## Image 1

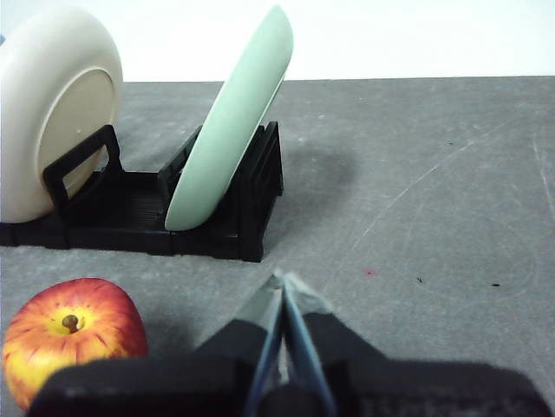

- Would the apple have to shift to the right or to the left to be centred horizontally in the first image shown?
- Right.
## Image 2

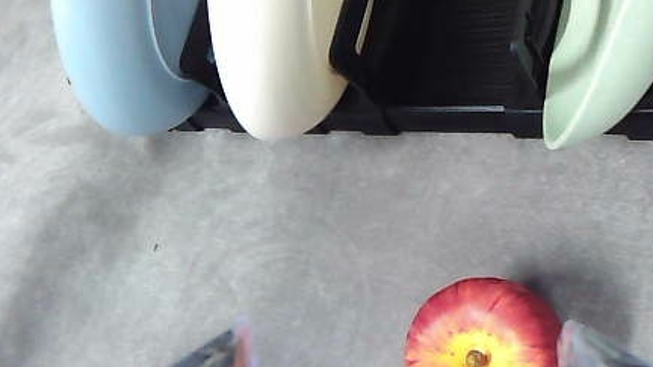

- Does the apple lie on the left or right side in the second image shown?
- Right.
